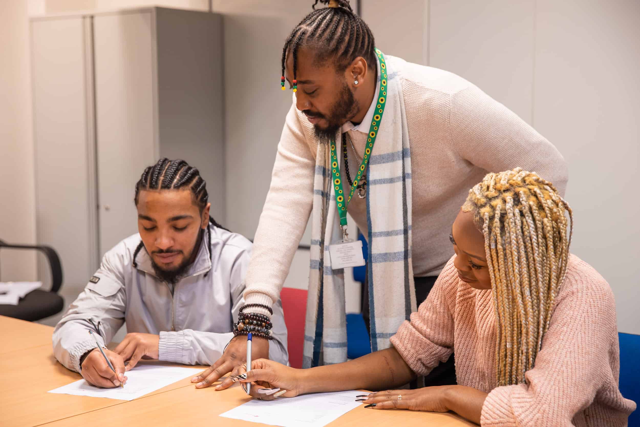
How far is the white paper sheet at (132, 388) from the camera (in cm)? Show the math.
Edges: (48, 391), (201, 369)
Physical span ≈ 40.0 cm
Span in the image = √((201 − 48)² + (391 − 369)²) = 155 px
Focal length ≈ 620 px
Distance from the camera = focal length × physical span ÷ span in the image = 620 × 40.0 ÷ 155 = 160.0 cm
